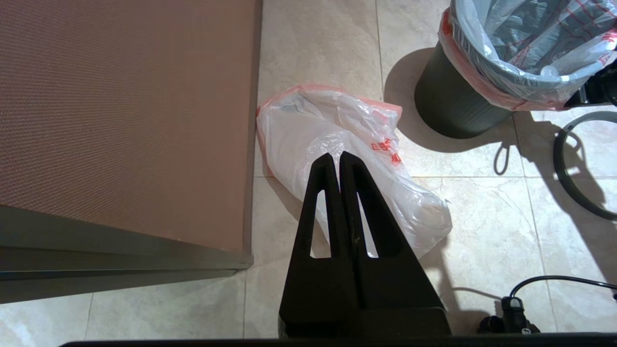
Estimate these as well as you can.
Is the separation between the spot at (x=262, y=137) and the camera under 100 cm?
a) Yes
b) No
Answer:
a) Yes
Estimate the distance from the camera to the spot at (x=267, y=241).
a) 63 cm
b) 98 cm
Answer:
a) 63 cm
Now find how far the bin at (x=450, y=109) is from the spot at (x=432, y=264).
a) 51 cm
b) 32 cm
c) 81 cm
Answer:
b) 32 cm
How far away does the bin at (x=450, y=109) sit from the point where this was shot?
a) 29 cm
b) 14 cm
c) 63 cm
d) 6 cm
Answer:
c) 63 cm
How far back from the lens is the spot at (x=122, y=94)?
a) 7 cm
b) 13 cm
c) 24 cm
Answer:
c) 24 cm
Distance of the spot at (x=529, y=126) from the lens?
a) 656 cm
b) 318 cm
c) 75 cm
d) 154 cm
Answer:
c) 75 cm
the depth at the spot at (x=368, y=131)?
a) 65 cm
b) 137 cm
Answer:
a) 65 cm
